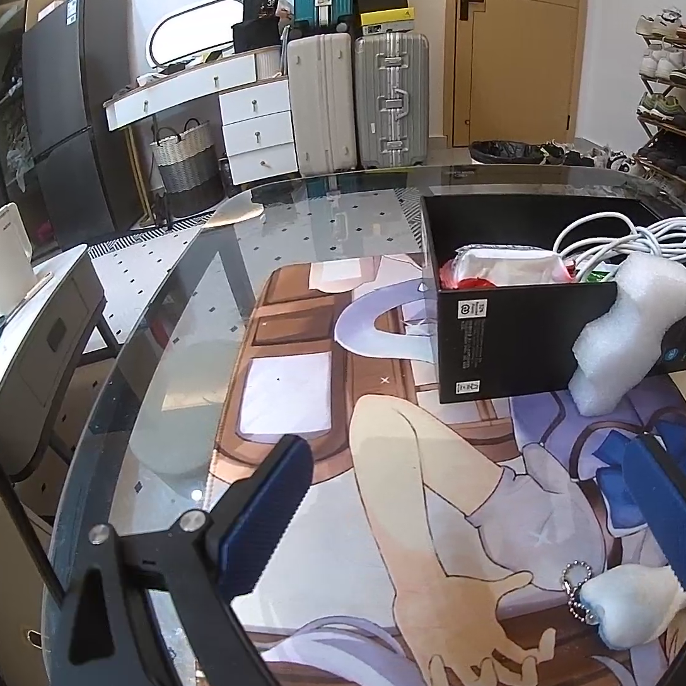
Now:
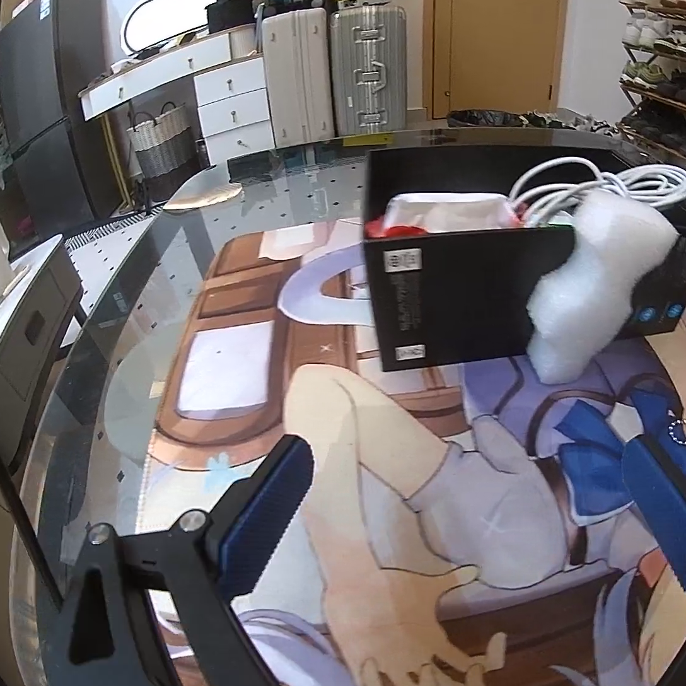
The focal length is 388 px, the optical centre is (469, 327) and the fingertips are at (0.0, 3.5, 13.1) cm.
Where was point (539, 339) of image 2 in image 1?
[582, 377]
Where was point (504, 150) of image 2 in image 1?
[541, 200]
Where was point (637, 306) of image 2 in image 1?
[664, 349]
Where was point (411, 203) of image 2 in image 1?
[479, 258]
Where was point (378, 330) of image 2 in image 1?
[441, 367]
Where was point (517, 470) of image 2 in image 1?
[562, 490]
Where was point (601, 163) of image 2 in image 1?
[633, 215]
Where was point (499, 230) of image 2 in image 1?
[553, 285]
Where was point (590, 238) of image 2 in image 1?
[631, 293]
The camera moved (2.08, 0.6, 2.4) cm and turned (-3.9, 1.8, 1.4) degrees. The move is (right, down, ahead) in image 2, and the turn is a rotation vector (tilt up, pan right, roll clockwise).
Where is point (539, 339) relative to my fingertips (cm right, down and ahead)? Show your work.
Match in image 1: (582, 377)
Lens distortion: too large to triangulate
Depth: about 17.7 cm
Right of the camera = (x - centre x) * depth / focal length = (539 - 469) * 17.7 / 388 = 3.2 cm
Down from the camera = (y - centre y) * depth / focal length = (339 - 327) * 17.7 / 388 = 0.5 cm
From the fingertips = (right, down, depth) - fingertips = (3.2, 0.5, 17.7) - (0.0, 3.5, 13.1) = (3.2, -3.0, 4.6) cm
Would the fingertips close on that exact spot? no
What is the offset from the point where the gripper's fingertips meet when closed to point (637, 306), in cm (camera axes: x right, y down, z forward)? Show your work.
Match in image 1: (664, 349)
Lens distortion: too large to triangulate
Depth: about 19.4 cm
Right of the camera: about 9.0 cm
Down from the camera: about -1.1 cm
From the fingertips = (right, down, depth) - fingertips = (9.0, -1.1, 19.4) - (0.0, 3.5, 13.1) = (9.0, -4.6, 6.3) cm
Would the fingertips close on that exact spot? no
